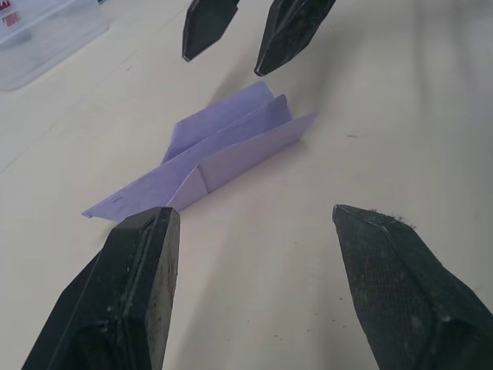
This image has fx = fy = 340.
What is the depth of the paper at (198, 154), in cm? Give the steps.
Real span: about 13.6 cm
Edge pixels: (96, 216), (286, 102)
Apparent span = sqrt((286 - 96)^2 + (216 - 102)^2) = 222 px
Distance from the camera = focal length * real span / apparent span = 340 * 13.6 / 222 = 20.8 cm
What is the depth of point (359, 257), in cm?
8.4
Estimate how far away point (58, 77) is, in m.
0.459
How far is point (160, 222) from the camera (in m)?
0.080
